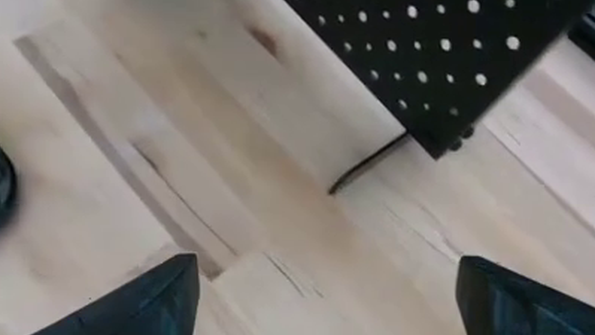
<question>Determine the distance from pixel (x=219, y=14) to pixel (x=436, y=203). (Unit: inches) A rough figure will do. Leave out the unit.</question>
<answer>8</answer>
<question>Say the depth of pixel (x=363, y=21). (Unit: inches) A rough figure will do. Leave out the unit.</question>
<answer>11</answer>
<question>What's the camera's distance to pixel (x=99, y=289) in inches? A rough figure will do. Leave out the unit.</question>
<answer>9</answer>
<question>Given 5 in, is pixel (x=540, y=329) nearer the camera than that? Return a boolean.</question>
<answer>True</answer>
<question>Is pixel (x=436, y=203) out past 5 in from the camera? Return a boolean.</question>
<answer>True</answer>
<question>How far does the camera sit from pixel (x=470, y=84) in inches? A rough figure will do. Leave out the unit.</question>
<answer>10</answer>
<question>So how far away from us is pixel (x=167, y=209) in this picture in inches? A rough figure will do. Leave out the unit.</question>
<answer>11</answer>
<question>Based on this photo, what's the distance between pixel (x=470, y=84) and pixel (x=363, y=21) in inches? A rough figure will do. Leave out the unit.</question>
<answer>3</answer>
